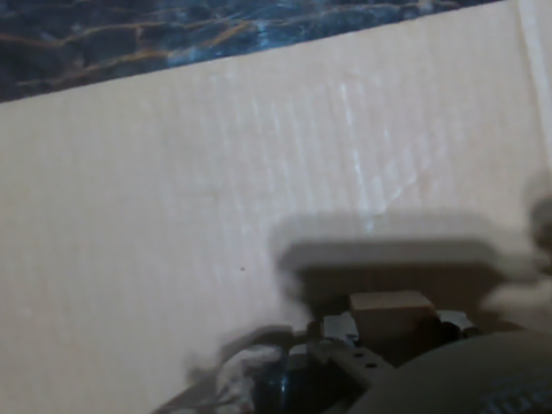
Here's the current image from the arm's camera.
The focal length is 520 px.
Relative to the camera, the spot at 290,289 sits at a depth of 23.0 cm.
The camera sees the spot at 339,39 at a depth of 22.8 cm.
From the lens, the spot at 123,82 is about 23.1 cm away.
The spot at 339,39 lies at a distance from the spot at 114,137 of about 10.7 cm.
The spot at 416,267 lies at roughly 22.8 cm from the camera.
